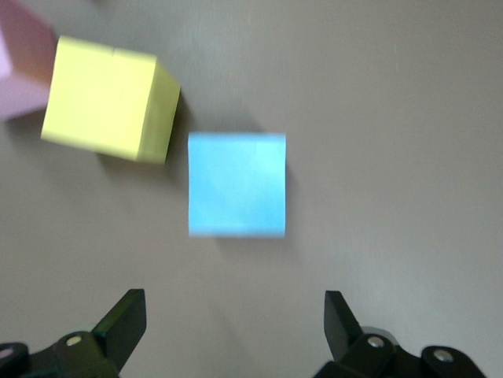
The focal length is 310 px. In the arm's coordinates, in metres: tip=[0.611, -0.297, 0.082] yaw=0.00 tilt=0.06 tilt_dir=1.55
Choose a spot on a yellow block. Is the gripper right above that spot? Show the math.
Yellow block: at (114, 98)
Going straight down, the gripper lands at: (241, 264)
Gap right in the image ≈ -0.074 m
Gap up in the image ≈ 0.121 m
Image right, in the arm's axes = (cos(yaw), sin(yaw)) = (cos(0.00), sin(0.00)) = (1.000, 0.000)
Image up, in the arm's axes = (-sin(yaw), cos(yaw)) = (0.000, 1.000)
Move = gap right × image right + gap up × image up = -0.074 × (1.000, 0.000) + 0.121 × (0.000, 1.000) = (-0.074, 0.121) m
New position = tip + move = (0.611, -0.297) + (-0.074, 0.121) = (0.537, -0.176) m
Distance to move = √((-0.074)² + 0.121²) = 0.142 m
Lined up (within 0.02 m)? 0.142 ≥ 0.02, so no
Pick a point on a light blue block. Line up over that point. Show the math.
Light blue block: at (236, 169)
Going straight down, the gripper lands at: (241, 264)
Gap right in the image ≈ 0.001 m
Gap up in the image ≈ 0.076 m
Image right, in the arm's axes = (cos(yaw), sin(yaw)) = (cos(0.00), sin(0.00)) = (1.000, 0.000)
Image up, in the arm's axes = (-sin(yaw), cos(yaw)) = (0.000, 1.000)
Move = gap right × image right + gap up × image up = 0.001 × (1.000, 0.000) + 0.076 × (0.000, 1.000) = (0.001, 0.076) m
New position = tip + move = (0.611, -0.297) + (0.001, 0.076) = (0.612, -0.221) m
Distance to move = √(0.001² + 0.076²) = 0.076 m
Already lined up (within 0.02 m)? 0.076 ≥ 0.02, so no
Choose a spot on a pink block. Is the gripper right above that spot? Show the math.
Pink block: at (27, 38)
Going straight down, the gripper lands at: (241, 264)
Gap right in the image ≈ -0.145 m
Gap up in the image ≈ 0.170 m
Image right, in the arm's axes = (cos(yaw), sin(yaw)) = (cos(0.00), sin(0.00)) = (1.000, 0.000)
Image up, in the arm's axes = (-sin(yaw), cos(yaw)) = (0.000, 1.000)
Move = gap right × image right + gap up × image up = -0.145 × (1.000, 0.000) + 0.170 × (0.000, 1.000) = (-0.145, 0.170) m
New position = tip + move = (0.611, -0.297) + (-0.145, 0.170) = (0.466, -0.127) m
Distance to move = √((-0.145)² + 0.170²) = 0.223 m
Lined up (within 0.02 m)? 0.223 ≥ 0.02, so no
